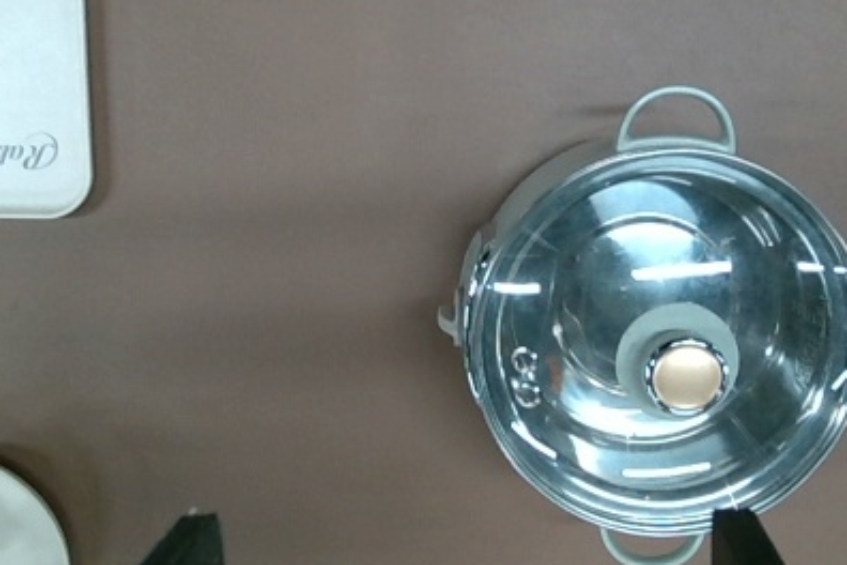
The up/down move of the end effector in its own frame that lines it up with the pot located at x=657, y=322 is 1.3 in down.
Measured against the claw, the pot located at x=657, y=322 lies right.
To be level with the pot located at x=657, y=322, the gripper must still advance 12.1 in.
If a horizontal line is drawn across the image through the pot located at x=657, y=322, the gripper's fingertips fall below it.
